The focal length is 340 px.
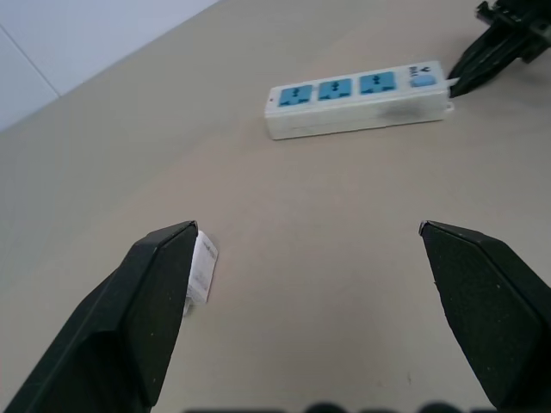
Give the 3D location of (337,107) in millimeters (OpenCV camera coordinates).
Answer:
(57, -94, 316)

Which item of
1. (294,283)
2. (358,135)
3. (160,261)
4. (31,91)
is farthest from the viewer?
(31,91)

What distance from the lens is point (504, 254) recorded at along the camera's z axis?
7.2 cm

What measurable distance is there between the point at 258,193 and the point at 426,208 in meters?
0.14

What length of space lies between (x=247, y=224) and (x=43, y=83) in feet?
1.63

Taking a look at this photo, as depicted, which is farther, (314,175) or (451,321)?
(314,175)

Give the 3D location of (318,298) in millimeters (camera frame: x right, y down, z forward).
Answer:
(30, 63, 237)

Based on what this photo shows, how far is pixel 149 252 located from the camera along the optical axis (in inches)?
2.88

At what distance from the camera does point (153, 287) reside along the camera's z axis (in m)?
0.07

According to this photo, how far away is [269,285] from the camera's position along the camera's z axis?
0.26m

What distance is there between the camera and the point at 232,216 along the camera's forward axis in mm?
308

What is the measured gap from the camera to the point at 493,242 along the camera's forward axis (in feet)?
0.25

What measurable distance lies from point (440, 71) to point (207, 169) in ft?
0.79

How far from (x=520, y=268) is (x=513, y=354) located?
0.02 m

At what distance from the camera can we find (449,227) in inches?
3.54

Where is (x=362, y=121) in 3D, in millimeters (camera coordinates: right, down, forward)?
(83, -82, 324)

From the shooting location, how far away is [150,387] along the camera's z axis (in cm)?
6.7

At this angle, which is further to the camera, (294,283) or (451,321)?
(294,283)

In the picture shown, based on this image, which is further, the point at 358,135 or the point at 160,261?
the point at 358,135

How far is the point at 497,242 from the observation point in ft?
0.25

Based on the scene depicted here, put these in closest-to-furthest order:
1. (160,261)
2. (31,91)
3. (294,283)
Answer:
(160,261)
(294,283)
(31,91)

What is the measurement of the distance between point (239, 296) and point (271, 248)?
0.153 ft

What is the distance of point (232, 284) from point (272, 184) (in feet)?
0.34
